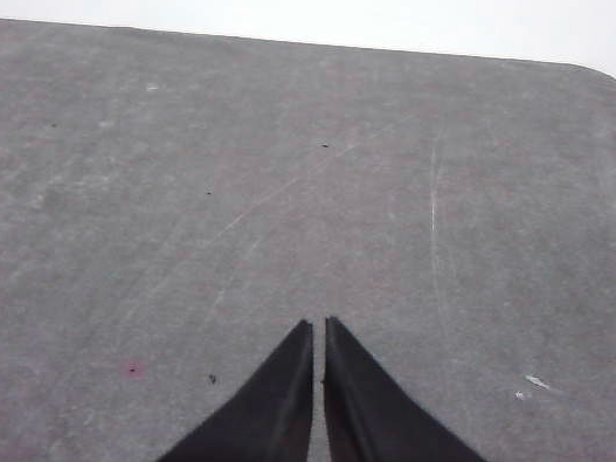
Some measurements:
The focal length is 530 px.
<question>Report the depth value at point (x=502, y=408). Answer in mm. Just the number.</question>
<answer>248</answer>
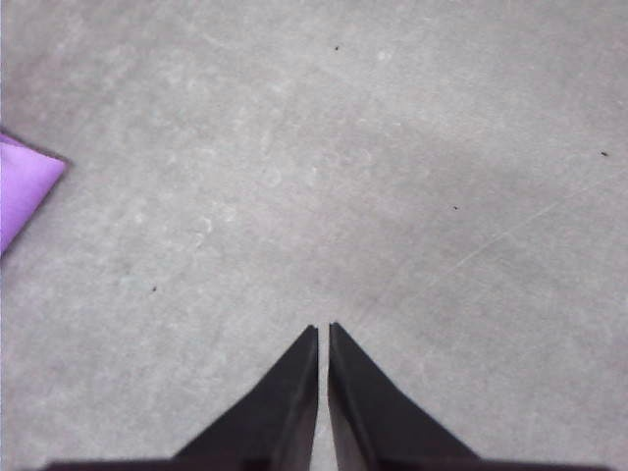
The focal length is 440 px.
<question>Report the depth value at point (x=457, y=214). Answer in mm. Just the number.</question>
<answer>327</answer>
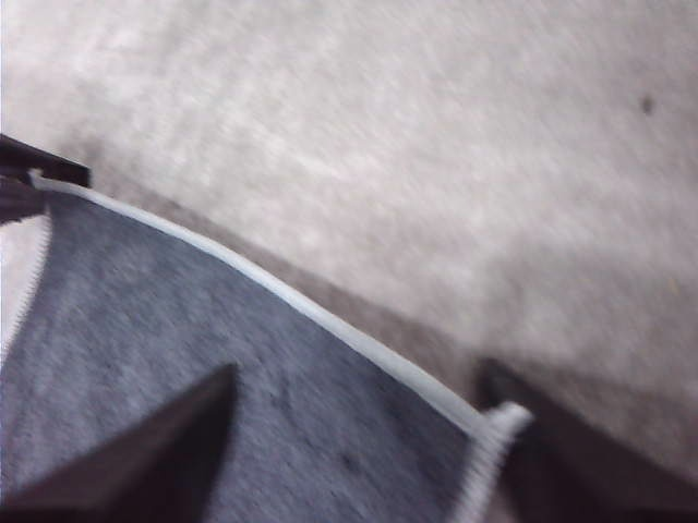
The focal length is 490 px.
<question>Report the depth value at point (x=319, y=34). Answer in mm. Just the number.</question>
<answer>197</answer>
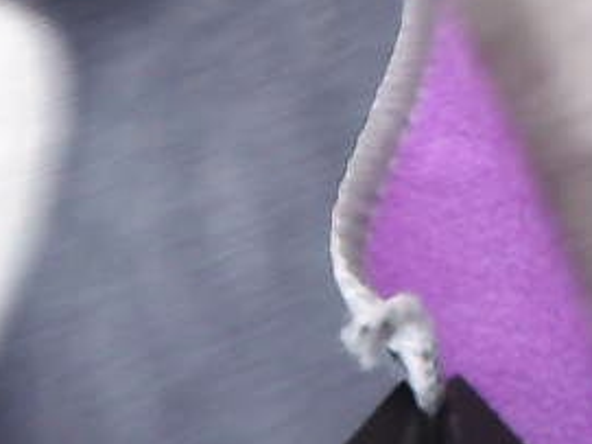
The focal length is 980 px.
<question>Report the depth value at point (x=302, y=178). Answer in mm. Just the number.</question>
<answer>210</answer>
